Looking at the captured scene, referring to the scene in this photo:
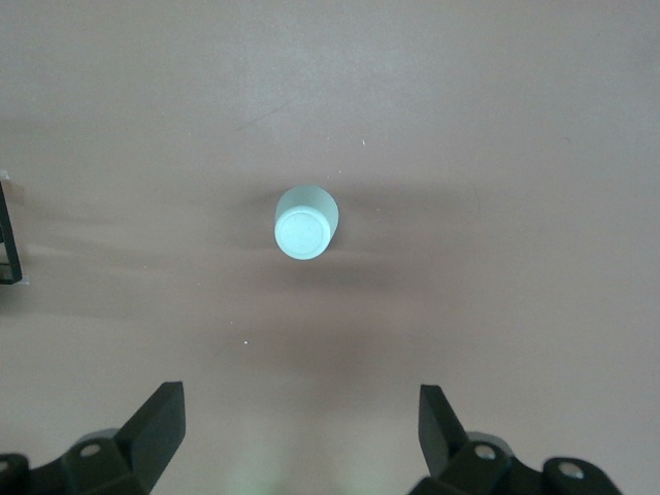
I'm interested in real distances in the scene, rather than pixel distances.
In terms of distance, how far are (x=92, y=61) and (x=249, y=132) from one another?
0.595 feet

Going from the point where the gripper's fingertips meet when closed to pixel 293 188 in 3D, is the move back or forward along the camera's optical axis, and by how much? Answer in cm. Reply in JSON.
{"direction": "forward", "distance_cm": 30.1}

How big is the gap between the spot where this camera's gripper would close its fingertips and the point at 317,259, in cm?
33.6

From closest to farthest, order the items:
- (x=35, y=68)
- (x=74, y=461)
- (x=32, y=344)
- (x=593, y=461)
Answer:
(x=74, y=461)
(x=35, y=68)
(x=32, y=344)
(x=593, y=461)

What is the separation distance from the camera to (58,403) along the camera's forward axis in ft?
1.851

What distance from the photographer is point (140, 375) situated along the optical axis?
54.9 cm

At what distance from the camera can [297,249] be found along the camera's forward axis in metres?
0.403

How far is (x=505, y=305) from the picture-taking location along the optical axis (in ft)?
1.691

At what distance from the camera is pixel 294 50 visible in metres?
0.423

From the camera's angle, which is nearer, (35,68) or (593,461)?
(35,68)

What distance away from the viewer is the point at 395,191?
18.50 inches

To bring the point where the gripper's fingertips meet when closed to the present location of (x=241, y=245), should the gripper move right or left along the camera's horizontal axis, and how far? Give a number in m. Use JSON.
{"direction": "left", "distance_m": 0.101}

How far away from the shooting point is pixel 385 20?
41.4cm

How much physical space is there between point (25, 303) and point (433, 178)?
1.783 feet

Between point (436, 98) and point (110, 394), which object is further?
point (110, 394)

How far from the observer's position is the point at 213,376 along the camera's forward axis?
550 millimetres

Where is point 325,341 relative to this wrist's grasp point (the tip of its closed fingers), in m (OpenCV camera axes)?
(0.001, 0.064, 0.368)

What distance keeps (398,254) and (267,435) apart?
331 millimetres

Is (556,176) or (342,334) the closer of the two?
(556,176)

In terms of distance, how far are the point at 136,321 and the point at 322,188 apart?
0.991ft

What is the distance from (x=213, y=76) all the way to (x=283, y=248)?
0.669 ft

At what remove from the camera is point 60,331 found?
1.732 ft

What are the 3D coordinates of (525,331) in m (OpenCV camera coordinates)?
(0.256, 0.110, 0.527)

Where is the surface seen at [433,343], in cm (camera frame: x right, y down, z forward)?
(13.5, 12.7, 53.3)

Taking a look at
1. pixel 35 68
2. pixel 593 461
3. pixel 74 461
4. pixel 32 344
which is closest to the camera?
pixel 74 461

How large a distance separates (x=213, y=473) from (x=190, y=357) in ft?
0.680

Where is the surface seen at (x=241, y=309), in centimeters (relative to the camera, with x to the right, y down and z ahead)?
(-11.8, 7.9, 51.8)
